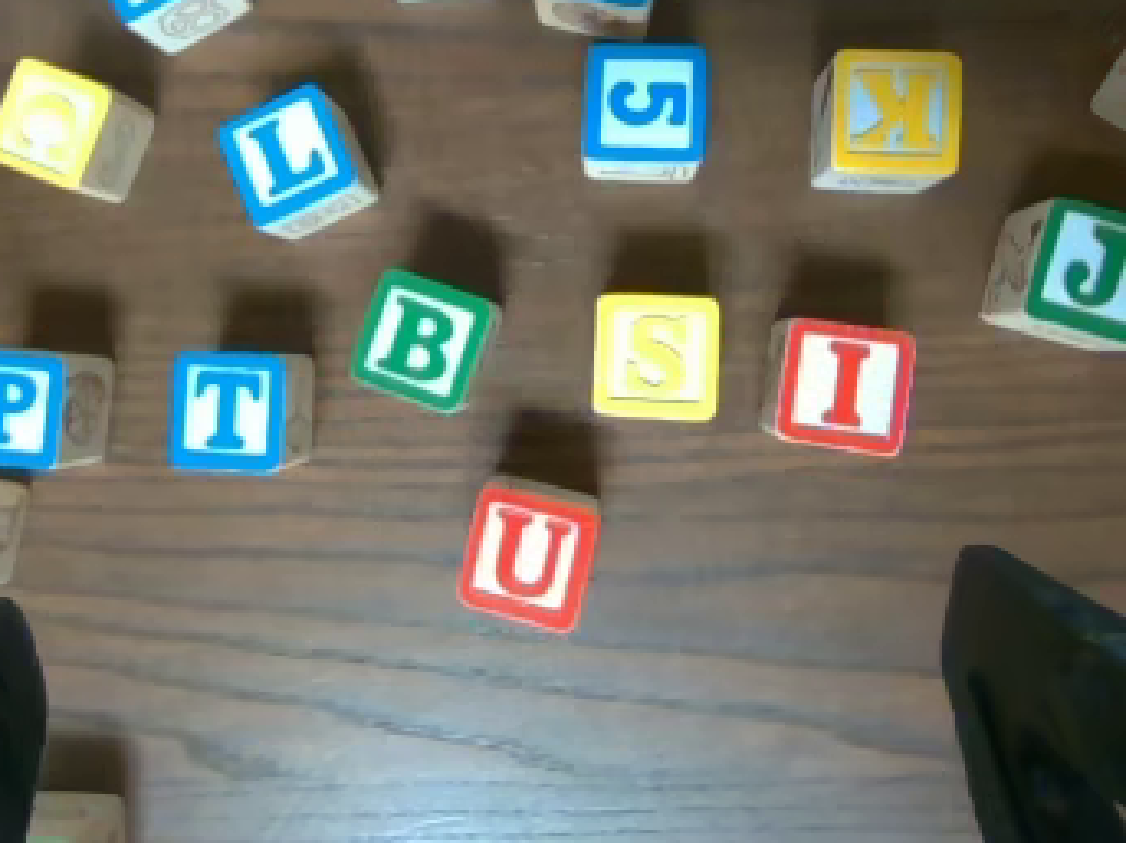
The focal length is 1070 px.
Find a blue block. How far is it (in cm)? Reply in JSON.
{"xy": [14, 382], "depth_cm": 28.6}
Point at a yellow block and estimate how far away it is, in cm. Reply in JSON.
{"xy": [654, 329], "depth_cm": 26.3}
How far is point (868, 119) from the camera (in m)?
0.260
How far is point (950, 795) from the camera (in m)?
0.273
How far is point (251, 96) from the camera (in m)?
0.315
